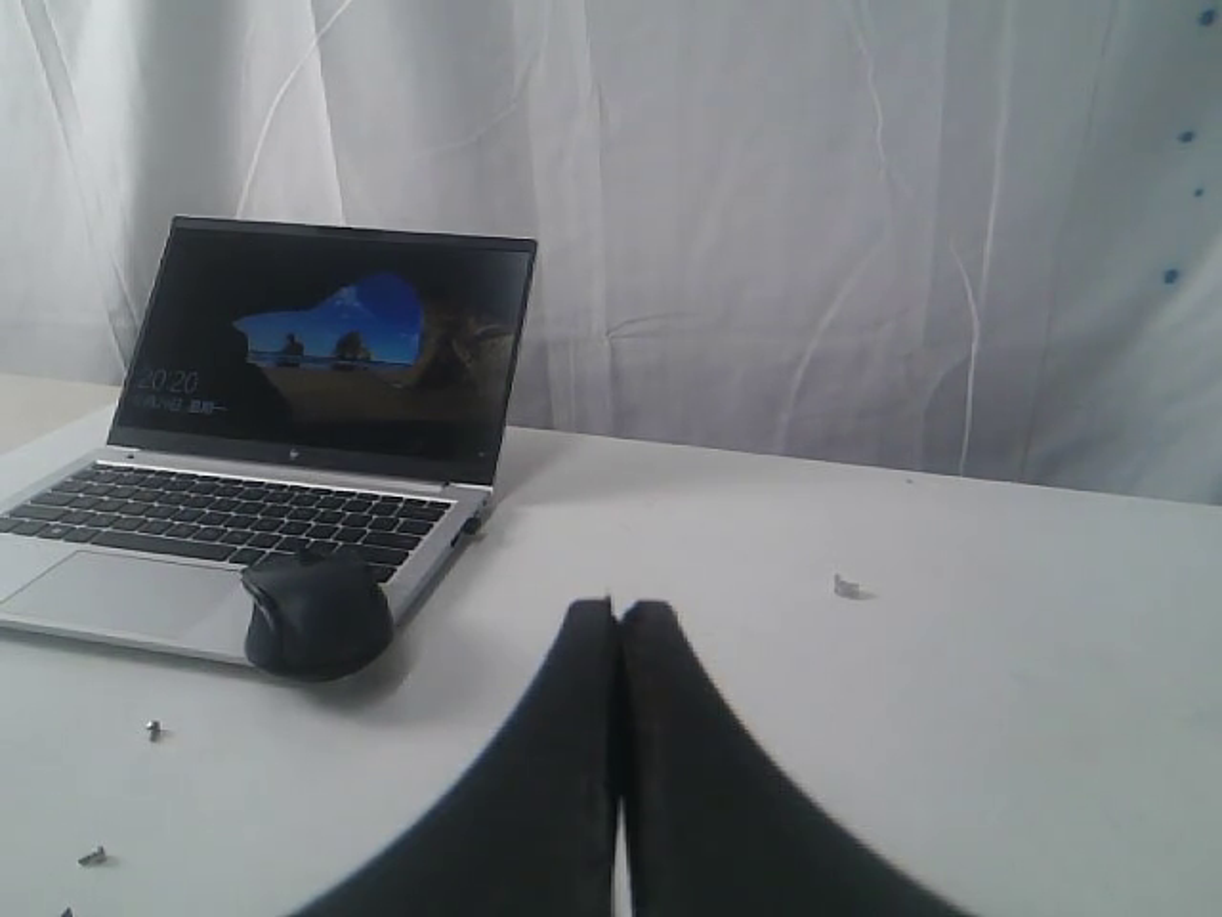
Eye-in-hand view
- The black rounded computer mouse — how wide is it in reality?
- 6.8 centimeters
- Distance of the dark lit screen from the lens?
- 67.9 centimeters
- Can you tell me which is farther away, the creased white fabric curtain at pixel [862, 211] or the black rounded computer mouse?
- The creased white fabric curtain
